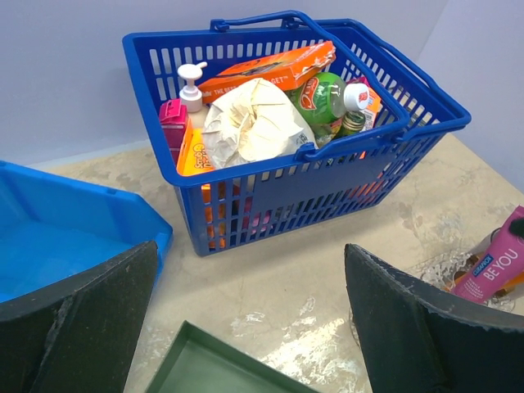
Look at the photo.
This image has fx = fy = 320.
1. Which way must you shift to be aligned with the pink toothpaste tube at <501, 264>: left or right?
right
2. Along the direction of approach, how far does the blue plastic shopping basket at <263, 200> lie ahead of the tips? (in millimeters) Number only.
171
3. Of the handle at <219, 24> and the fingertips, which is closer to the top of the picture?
the handle at <219, 24>
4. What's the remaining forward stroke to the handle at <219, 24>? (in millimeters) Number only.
416
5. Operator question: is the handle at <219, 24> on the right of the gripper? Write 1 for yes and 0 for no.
0
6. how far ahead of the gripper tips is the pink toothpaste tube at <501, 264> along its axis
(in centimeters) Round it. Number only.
8
